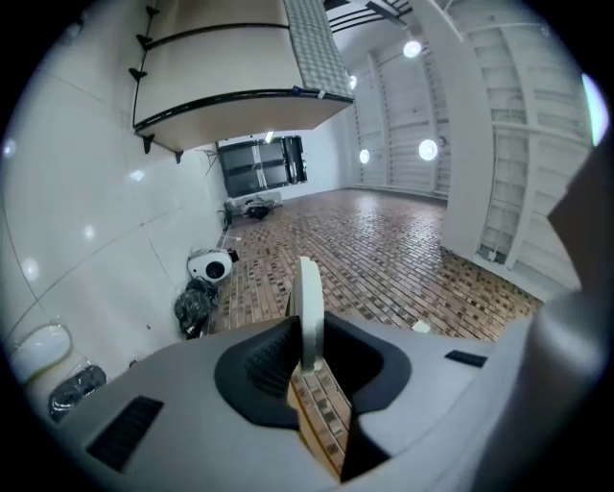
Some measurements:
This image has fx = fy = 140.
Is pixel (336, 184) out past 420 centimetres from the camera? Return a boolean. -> true
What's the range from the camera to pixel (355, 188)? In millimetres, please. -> 5858 millimetres
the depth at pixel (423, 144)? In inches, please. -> 104.9 inches
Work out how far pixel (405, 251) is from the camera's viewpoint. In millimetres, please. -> 1384 millimetres
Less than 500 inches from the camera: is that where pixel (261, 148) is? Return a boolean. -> true
